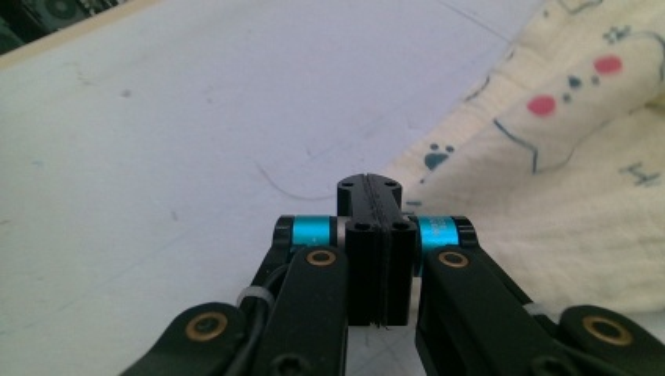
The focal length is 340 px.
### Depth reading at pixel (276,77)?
0.19m

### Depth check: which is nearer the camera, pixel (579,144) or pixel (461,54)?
pixel (579,144)

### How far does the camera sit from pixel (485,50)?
0.18m

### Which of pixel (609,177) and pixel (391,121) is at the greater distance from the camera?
pixel (391,121)

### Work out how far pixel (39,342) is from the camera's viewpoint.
0.13m

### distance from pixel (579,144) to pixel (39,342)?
0.21m

